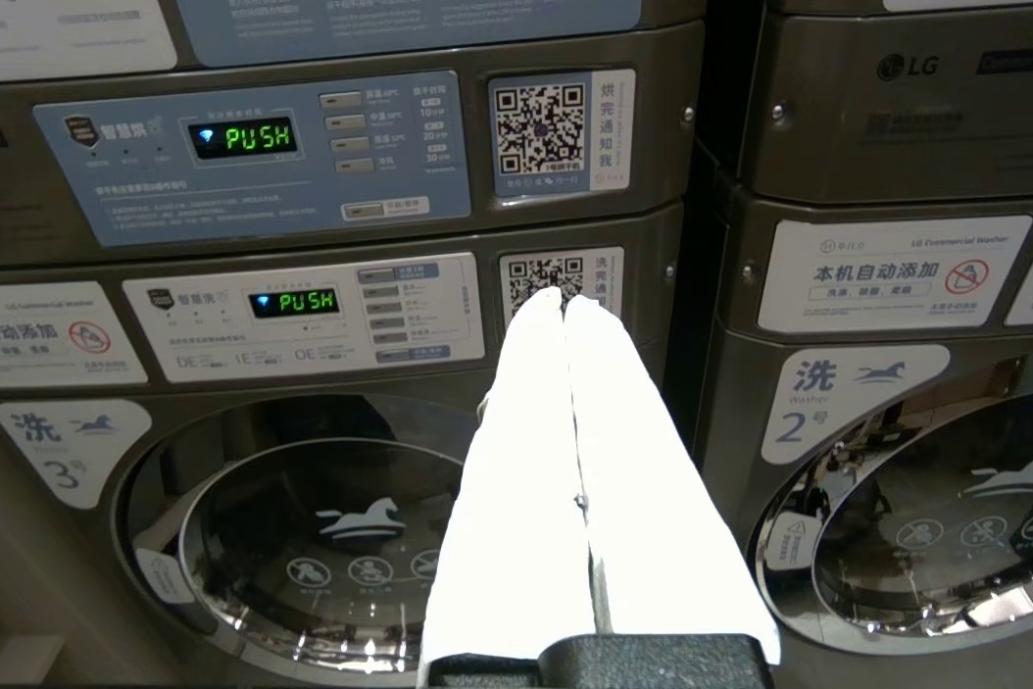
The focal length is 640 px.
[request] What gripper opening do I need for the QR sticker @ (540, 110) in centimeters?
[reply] 6
